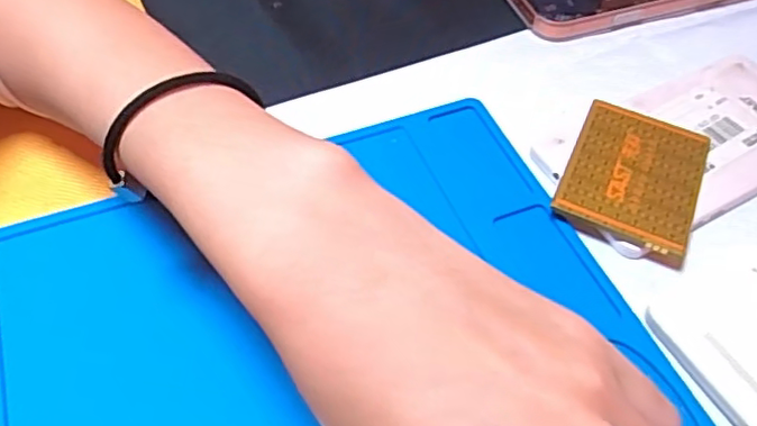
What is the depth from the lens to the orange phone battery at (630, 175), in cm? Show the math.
Opposite edges: (559, 178), (693, 225)
Real span across the line of sight ~ 6.3 cm
Span in pixels = sqrt((693 - 559)**2 + (225 - 178)**2) = 142 px
Focal length ~ 680 px
Depth = focal length * real span / span in pixels = 680 * 6.3 / 142 = 30.2 cm
